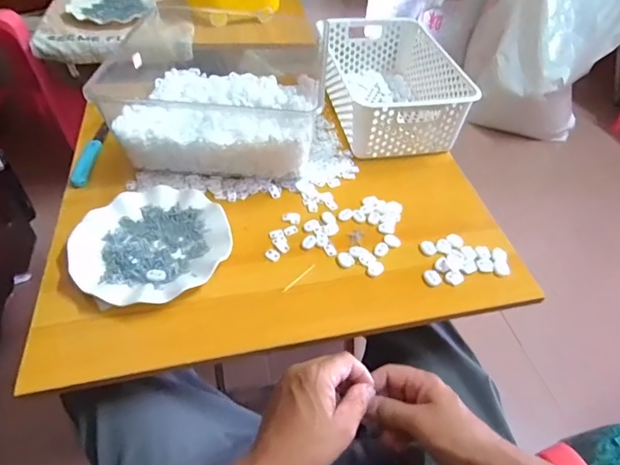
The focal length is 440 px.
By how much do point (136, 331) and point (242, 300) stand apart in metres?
0.116

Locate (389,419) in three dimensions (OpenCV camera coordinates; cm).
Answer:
(7.7, 17.9, 42.7)

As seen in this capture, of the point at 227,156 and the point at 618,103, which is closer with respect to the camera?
the point at 227,156

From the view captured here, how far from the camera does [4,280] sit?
1047 millimetres

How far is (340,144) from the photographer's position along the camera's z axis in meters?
0.736

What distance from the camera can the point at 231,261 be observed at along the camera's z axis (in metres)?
0.563

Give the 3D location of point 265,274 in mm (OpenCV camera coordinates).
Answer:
(-55, 52, 558)

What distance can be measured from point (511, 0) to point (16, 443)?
1.866 metres

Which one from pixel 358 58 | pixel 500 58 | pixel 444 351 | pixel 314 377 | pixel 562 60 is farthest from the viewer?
pixel 500 58

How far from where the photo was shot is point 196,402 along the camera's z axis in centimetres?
53.5

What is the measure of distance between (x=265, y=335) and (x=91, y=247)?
0.243m

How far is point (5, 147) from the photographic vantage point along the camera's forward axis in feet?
4.391

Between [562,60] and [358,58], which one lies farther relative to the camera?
[562,60]

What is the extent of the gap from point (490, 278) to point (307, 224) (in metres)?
0.250

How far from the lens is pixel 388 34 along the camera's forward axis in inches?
33.25

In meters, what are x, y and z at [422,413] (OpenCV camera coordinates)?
(0.104, 0.167, 0.408)

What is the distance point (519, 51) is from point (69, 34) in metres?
1.345

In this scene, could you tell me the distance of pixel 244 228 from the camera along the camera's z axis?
23.71 inches

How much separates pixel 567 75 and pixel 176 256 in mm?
1375

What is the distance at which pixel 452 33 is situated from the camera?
5.995 feet

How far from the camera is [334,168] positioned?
688 millimetres

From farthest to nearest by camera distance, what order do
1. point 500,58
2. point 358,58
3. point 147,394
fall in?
point 500,58 → point 358,58 → point 147,394

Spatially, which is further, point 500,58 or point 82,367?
point 500,58
